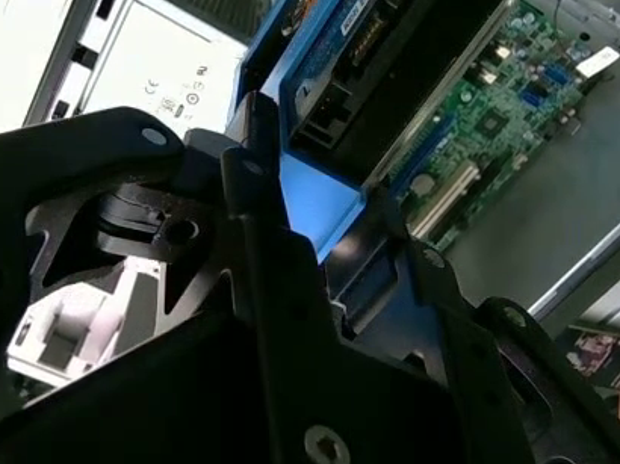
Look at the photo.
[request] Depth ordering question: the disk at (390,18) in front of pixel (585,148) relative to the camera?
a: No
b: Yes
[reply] b
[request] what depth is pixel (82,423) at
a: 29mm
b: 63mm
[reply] b
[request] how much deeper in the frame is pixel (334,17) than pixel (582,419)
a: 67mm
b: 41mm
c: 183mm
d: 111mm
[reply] b
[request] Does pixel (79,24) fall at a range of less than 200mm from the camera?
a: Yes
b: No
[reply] b
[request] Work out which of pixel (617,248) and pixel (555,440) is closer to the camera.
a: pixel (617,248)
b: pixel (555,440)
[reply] b
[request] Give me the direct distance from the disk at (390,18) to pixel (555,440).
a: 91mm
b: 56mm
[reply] a
